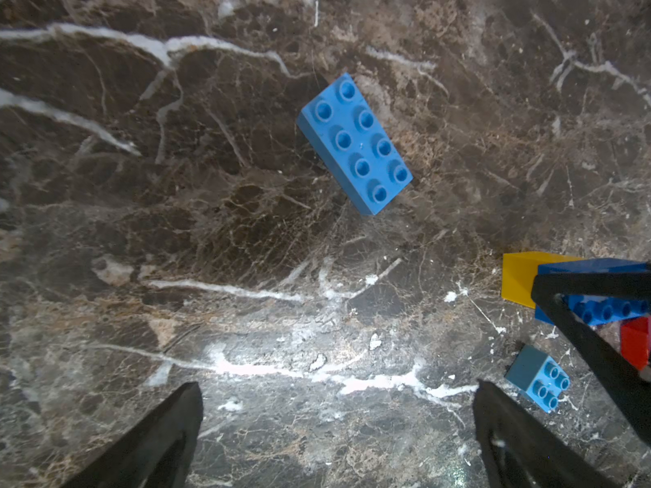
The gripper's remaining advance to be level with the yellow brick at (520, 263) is 0.103 m.
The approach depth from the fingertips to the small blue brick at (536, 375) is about 0.077 m.
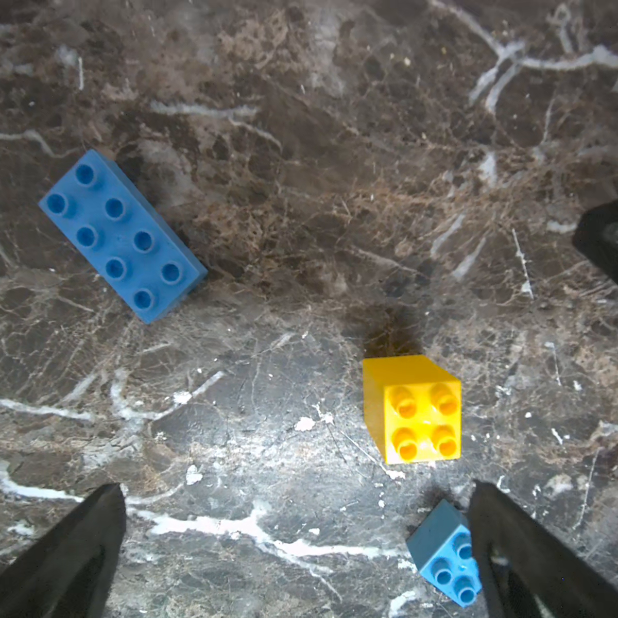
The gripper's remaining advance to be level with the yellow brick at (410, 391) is 0.047 m.
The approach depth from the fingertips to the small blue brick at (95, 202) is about 0.084 m.
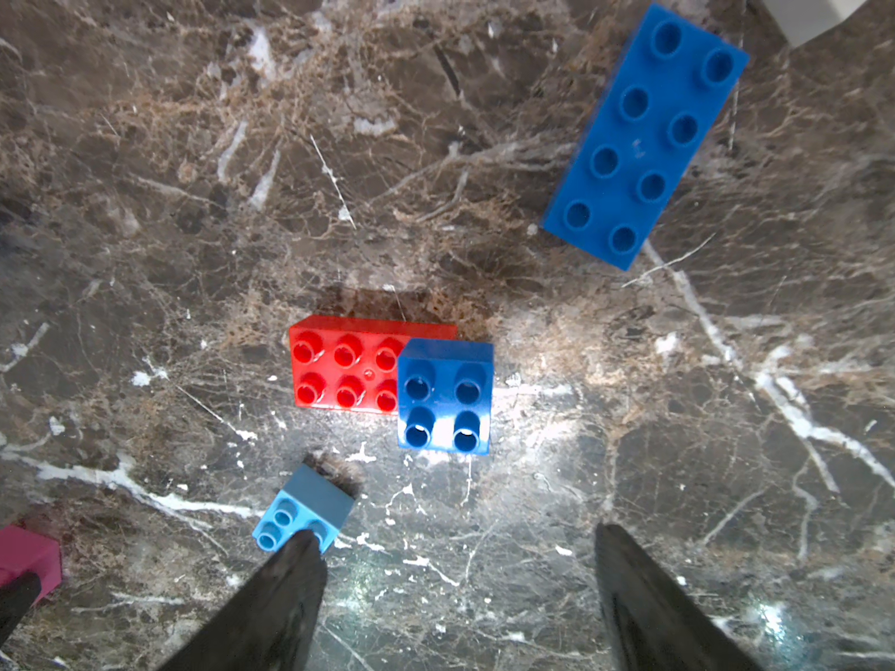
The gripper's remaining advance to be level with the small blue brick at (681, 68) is 0.068 m.
